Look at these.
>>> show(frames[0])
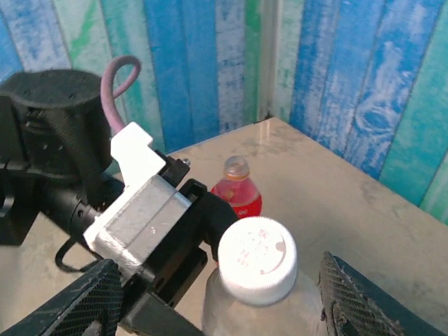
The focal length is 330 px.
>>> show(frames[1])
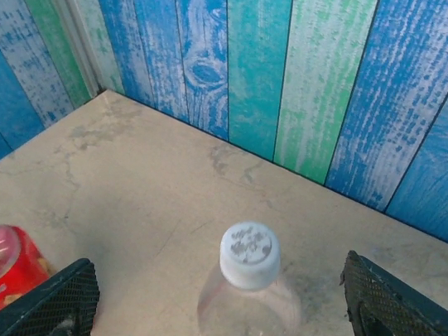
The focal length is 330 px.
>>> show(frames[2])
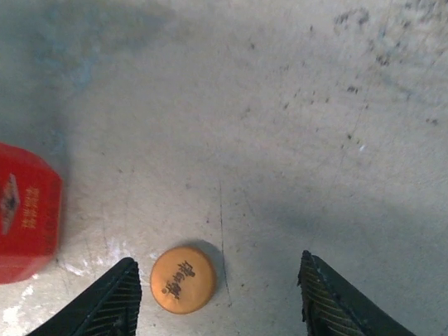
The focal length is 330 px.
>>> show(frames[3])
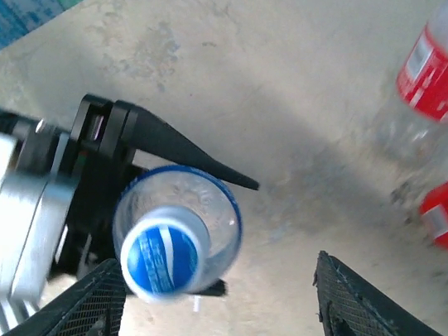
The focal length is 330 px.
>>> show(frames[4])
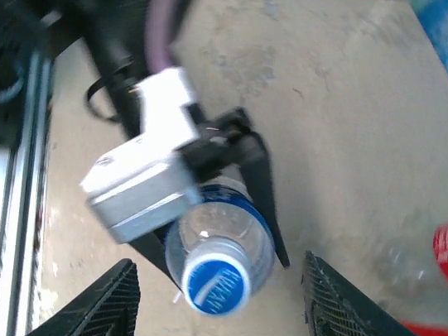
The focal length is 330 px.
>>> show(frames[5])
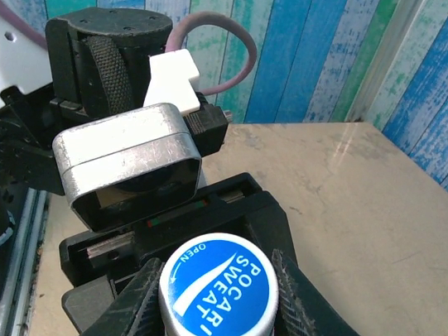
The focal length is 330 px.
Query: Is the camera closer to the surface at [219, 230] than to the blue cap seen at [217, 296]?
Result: no
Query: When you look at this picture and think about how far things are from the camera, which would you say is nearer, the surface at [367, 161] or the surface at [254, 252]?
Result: the surface at [254, 252]
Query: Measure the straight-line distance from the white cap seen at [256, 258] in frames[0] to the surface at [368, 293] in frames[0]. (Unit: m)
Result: 0.054 m
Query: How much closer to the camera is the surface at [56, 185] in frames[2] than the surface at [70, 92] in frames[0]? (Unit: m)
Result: 0.036 m
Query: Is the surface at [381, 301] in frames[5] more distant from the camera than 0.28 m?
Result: yes
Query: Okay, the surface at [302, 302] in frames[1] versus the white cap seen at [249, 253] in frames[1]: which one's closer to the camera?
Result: the white cap seen at [249, 253] in frames[1]
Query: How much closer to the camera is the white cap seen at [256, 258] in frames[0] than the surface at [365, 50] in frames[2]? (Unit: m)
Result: 0.067 m
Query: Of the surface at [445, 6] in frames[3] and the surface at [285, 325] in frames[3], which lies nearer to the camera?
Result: the surface at [445, 6] in frames[3]
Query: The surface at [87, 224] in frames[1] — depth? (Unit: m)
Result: 0.481 m
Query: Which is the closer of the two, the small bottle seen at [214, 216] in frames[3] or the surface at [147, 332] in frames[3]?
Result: the small bottle seen at [214, 216] in frames[3]
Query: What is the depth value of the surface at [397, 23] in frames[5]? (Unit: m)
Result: 0.717 m
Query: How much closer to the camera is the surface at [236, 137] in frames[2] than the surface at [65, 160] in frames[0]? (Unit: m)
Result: 0.027 m
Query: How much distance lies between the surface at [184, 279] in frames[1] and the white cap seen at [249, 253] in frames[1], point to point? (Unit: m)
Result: 0.287 m
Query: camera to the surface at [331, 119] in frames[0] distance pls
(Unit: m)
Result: 0.760 m
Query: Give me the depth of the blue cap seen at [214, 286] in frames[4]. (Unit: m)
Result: 0.139 m
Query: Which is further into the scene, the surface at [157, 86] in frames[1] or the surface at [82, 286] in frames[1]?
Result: the surface at [157, 86] in frames[1]
